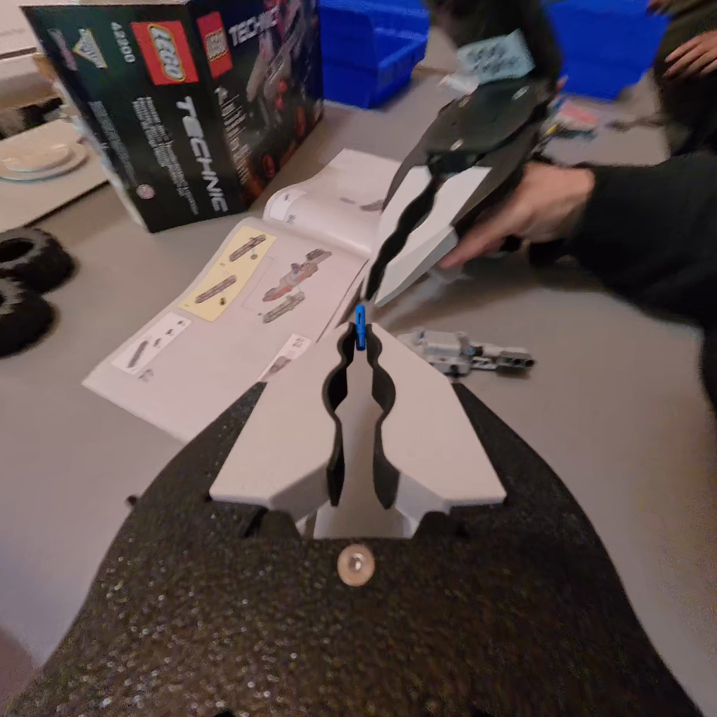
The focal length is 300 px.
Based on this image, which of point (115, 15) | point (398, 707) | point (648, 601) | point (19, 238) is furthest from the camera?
point (19, 238)

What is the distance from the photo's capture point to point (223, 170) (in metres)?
0.27

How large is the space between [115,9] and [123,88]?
0.04m

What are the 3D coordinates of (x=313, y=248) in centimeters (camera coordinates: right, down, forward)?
(-3.8, -9.3, 25.6)

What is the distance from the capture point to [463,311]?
24.8 cm

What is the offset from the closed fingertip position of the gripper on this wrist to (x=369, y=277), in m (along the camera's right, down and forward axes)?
(0.007, -0.043, 0.059)

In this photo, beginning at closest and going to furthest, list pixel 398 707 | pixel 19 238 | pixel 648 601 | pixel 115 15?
1. pixel 398 707
2. pixel 648 601
3. pixel 115 15
4. pixel 19 238

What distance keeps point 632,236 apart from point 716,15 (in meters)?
1.11

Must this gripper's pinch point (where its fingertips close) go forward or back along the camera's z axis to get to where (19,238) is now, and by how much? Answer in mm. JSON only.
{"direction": "forward", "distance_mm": 84}

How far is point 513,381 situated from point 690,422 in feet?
0.38

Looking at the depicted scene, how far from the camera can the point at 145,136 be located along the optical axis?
0.23 metres

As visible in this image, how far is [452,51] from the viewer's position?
0.66m

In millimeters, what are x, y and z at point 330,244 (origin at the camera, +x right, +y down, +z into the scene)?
(-26, -106, 281)

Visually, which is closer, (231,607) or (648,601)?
(231,607)

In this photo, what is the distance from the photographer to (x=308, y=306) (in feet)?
0.77

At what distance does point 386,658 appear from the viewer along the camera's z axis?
4.1cm

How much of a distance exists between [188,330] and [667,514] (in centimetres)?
32.4

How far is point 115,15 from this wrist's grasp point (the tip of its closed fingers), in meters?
0.25

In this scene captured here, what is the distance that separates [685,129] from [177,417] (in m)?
1.40

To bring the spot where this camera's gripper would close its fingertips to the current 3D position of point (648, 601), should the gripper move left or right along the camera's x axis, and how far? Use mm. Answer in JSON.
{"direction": "right", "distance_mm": 143}

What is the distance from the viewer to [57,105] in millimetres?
1598

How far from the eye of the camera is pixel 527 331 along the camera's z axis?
0.24 m

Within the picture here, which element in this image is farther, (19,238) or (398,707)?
(19,238)

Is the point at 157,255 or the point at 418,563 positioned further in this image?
the point at 157,255

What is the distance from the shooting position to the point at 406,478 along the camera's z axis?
0.223 feet

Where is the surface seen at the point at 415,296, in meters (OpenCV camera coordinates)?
(0.049, -0.053, 0.255)

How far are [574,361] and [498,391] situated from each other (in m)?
0.07
